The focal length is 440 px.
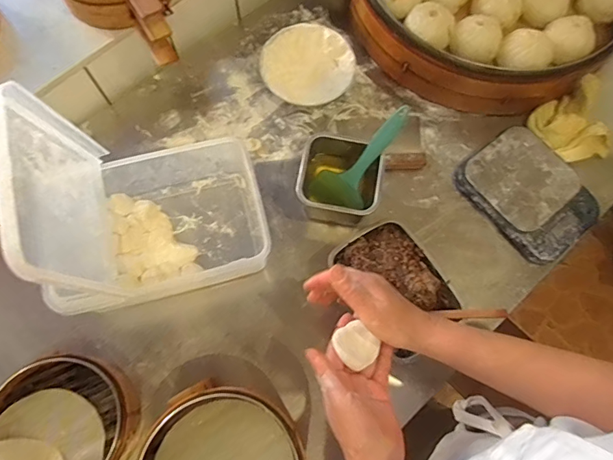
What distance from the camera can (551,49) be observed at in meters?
0.696

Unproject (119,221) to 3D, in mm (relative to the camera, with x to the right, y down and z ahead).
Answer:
(-284, -12, 672)

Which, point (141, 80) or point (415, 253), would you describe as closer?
point (415, 253)

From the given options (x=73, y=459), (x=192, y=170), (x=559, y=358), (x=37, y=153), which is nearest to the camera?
(x=559, y=358)

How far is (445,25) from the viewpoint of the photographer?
2.313 ft

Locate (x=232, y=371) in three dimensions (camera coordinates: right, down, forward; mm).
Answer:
(-106, 205, 639)

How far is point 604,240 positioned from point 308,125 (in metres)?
1.293

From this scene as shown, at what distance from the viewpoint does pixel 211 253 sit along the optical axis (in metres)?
0.689

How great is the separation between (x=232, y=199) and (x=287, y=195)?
0.088m

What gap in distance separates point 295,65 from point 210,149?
0.229m

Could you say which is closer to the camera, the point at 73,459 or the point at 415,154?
the point at 73,459

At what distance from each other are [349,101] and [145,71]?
1.194 feet

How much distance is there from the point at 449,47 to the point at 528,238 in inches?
13.16

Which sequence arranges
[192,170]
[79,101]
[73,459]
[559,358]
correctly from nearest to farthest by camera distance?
[559,358], [73,459], [192,170], [79,101]

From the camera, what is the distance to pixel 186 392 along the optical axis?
0.514 meters

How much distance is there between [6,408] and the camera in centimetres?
56.8

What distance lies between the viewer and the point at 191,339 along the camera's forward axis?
2.143 feet

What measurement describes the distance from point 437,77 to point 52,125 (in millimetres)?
574

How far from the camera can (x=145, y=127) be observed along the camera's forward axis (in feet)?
2.475

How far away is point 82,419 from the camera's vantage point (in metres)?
0.581

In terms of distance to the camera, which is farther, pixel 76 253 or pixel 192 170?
pixel 192 170

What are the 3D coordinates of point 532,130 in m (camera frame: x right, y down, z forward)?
(0.381, -0.167, 0.743)

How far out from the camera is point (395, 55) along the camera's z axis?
2.439 feet
